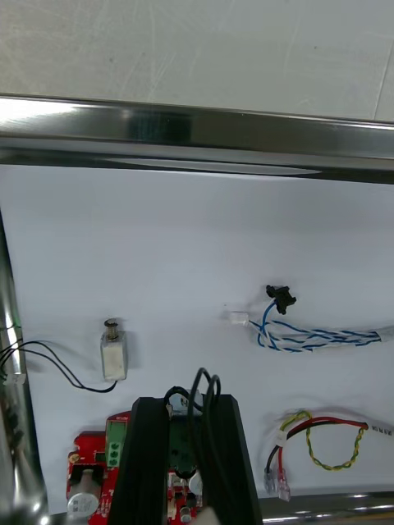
Input: Does point (x=207, y=56) sit beyond the 20 centimetres mark from the camera?
a: Yes
b: No
Output: b: No
Input: Tell me the distance from the viewpoint to point (x=59, y=382).
a: 16.3 centimetres
b: 28.5 centimetres
Output: a: 16.3 centimetres
Input: How far apart, point to point, are point (x=207, y=56) and point (x=240, y=362)?
a: 49.3 centimetres
b: 14.3 centimetres
c: 26.5 centimetres
Output: b: 14.3 centimetres
Input: I want to know how far point (x=23, y=403) is from the camera.
a: 50.7 centimetres
b: 28.8 centimetres
c: 16.4 centimetres
Output: c: 16.4 centimetres
Input: What's the depth to point (x=109, y=126)?
a: 21.0 centimetres
b: 9.8 centimetres
c: 95.8 centimetres
d: 44.8 centimetres
Output: b: 9.8 centimetres
